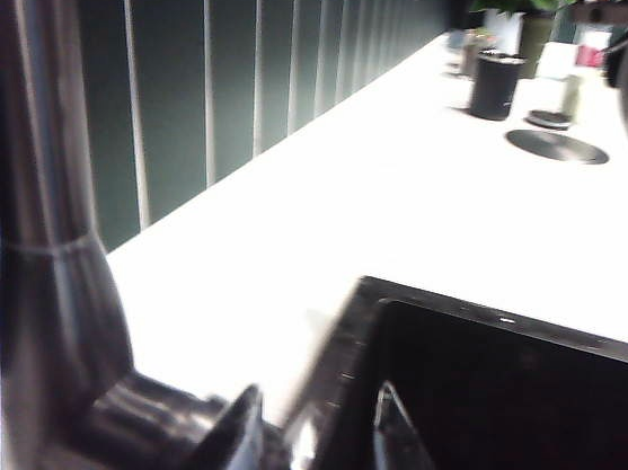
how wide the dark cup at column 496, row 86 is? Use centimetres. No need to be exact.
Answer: Somewhere near 7 centimetres.
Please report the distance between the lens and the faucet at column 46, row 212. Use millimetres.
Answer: 138 millimetres.
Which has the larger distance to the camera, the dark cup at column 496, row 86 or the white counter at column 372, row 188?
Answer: The dark cup is the farther one.
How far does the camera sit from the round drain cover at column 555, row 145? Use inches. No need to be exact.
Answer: I'd say 32 inches.
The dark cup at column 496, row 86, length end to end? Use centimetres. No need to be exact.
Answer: I'd say 12 centimetres.
